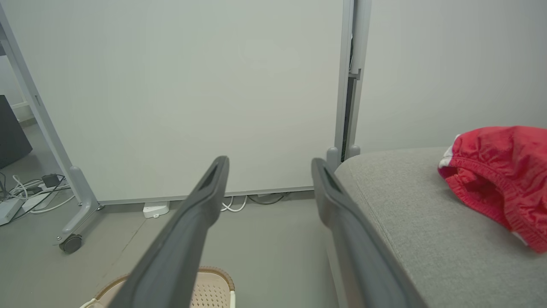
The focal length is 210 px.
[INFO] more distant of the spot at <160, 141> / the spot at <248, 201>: the spot at <248, 201>
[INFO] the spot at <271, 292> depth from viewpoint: 543 mm
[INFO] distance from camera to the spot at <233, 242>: 697 mm
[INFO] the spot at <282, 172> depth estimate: 781 mm
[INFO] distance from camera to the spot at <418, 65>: 623 mm
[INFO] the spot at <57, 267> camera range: 632 mm
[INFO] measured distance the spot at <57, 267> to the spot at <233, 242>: 575 mm
